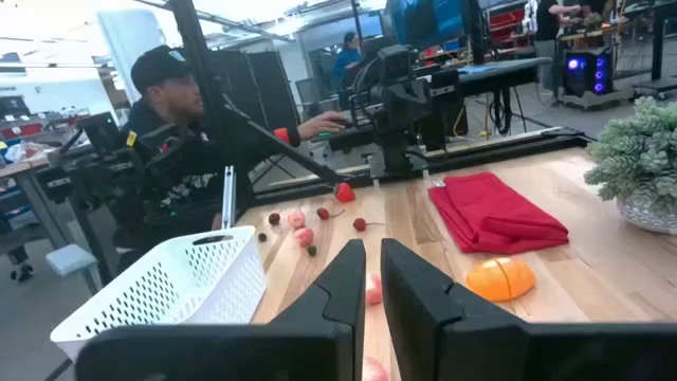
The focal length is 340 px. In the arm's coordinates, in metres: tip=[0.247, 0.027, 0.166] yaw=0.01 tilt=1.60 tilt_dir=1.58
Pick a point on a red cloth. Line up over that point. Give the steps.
Red cloth: at (497, 223)
Going straight down, the gripper lands: below the picture
Gap right in the picture ≈ 0.161 m
Gap up in the picture ≈ 0.294 m
Picture right, in the arm's axes = (cos(yaw), sin(yaw)) = (cos(0.01), sin(0.01)) = (1.000, 0.010)
Picture up, in the arm's axes = (-sin(yaw), cos(yaw)) = (-0.010, 1.000)
Move = gap right × picture right + gap up × picture up = 0.161 × (1.000, 0.010) + 0.294 × (-0.010, 1.000) = (0.158, 0.296) m
Target = tip + move = (0.247, 0.027) + (0.158, 0.296) = (0.405, 0.323) m
Length of the move = √(0.158² + 0.296²) = 0.336 m
Lined up to begin with (within 0.02 m)? 0.336 ≥ 0.02, so no
